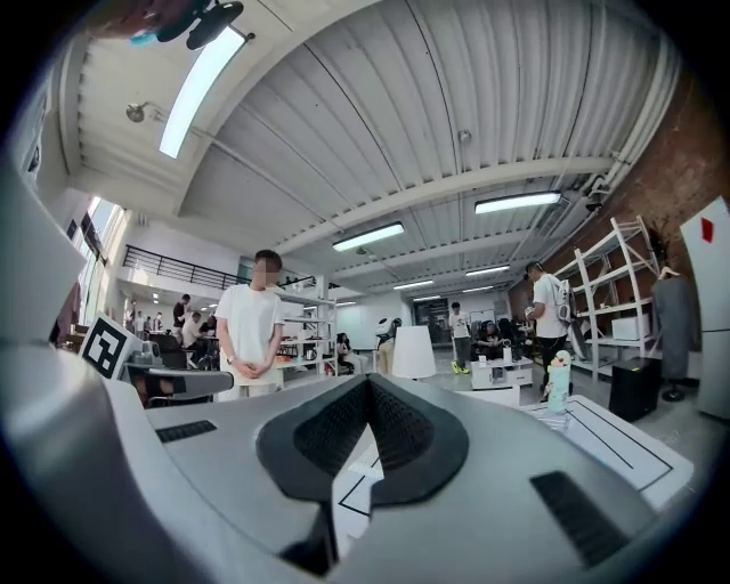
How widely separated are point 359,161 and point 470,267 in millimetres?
4531

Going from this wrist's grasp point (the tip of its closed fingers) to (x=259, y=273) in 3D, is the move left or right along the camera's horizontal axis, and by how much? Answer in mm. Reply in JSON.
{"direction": "left", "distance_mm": 714}

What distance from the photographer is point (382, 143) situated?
1404 mm

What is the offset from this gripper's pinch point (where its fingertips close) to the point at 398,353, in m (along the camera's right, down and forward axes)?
(0.111, 0.167, 0.472)

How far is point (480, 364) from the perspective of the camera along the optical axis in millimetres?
2541

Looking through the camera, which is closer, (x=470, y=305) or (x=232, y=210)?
(x=232, y=210)

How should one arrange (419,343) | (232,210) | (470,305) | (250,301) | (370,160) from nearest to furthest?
(419,343) → (250,301) → (370,160) → (232,210) → (470,305)

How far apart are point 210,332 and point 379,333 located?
408.4 cm

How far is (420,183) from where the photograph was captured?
6.337 ft

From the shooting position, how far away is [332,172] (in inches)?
68.31

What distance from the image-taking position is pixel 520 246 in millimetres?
3215

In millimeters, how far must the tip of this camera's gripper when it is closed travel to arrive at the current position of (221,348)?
1212

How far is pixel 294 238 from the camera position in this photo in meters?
2.942

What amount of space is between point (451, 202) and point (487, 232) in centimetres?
142.9

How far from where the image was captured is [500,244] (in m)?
3.089

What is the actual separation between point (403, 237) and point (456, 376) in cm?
322.9

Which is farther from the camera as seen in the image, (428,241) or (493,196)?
(428,241)

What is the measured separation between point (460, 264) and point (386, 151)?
3979 millimetres

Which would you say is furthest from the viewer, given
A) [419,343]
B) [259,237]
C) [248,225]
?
[259,237]

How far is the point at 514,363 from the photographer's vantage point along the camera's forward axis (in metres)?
2.182

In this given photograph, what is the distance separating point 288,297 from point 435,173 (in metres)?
3.025

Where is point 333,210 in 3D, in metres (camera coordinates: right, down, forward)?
(-0.523, -1.186, 2.388)

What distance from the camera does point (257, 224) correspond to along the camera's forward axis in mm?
2456

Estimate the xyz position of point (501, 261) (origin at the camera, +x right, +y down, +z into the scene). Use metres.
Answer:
(3.932, -0.852, 4.348)

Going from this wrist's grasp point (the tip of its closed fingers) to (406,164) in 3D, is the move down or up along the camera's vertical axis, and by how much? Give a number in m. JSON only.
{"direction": "up", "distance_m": 1.471}

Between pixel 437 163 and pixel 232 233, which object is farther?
pixel 232 233

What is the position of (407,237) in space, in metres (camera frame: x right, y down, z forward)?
(0.765, -1.037, 3.267)
